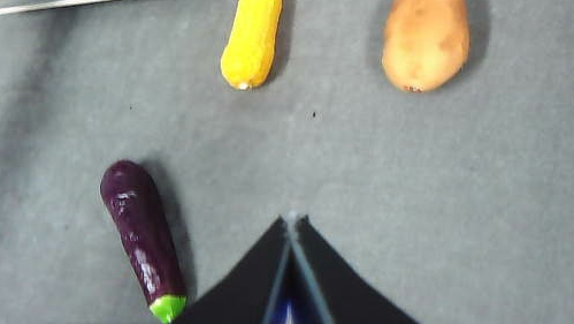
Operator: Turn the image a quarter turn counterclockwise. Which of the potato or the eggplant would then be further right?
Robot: the eggplant
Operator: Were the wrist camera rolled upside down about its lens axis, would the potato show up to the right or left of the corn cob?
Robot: left
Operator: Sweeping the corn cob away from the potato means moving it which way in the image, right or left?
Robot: left
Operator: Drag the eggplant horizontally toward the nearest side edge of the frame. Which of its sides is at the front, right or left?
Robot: left
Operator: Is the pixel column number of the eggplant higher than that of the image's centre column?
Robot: no
